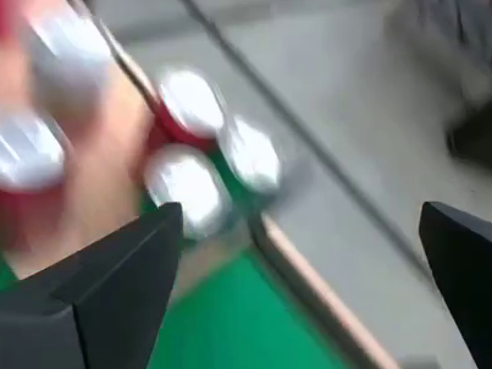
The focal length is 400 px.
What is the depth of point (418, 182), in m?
2.016
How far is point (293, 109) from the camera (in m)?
1.918
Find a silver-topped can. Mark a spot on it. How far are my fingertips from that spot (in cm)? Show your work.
Where the fingertips would meet: at (310, 221), depth: about 10.9 cm
Silver-topped can: at (182, 181), depth: about 27.8 cm
Forward = object depth - fingertip depth = 27.8 - 10.9 = 16.9 cm
Right of the fingertips: about -7.4 cm
Down from the fingertips: about 0.1 cm
Total distance = sqrt(forward^2 + right^2 + down^2) = sqrt(16.9^2 + (-7.4)^2 + 0.1^2) = 18.4 cm
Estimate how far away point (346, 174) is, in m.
1.831
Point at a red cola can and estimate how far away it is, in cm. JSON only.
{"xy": [11, 143], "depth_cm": 24.3}
